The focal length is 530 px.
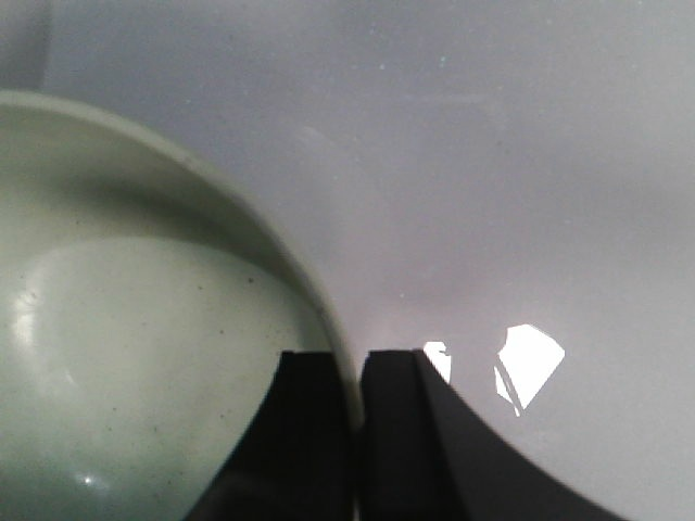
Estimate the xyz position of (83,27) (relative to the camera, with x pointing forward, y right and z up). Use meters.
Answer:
(0.153, -0.074, 0.062)

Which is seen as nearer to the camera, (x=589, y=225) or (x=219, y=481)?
(x=219, y=481)

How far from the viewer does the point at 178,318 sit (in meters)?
0.15

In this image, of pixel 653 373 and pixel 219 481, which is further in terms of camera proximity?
pixel 653 373

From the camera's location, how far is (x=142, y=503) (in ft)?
0.48

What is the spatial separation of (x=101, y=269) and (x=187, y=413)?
0.05 m

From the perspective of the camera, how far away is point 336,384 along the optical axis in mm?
96

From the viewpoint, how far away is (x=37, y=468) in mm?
145

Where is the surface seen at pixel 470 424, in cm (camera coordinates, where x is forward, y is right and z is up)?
(8.3, 2.0, -2.7)

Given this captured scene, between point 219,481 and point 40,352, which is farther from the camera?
point 40,352

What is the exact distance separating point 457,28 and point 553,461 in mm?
124

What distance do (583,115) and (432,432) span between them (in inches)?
3.73

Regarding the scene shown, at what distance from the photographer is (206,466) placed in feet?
0.48

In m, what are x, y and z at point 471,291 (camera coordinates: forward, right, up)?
(0.150, 0.036, -0.012)

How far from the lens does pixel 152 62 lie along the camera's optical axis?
15.1 cm

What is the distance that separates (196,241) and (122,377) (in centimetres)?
4.3

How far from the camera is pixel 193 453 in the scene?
148 mm

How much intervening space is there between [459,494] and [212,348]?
3.70 inches

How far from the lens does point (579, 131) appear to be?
0.14 meters

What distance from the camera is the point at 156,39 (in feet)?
0.49

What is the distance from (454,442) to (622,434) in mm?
100
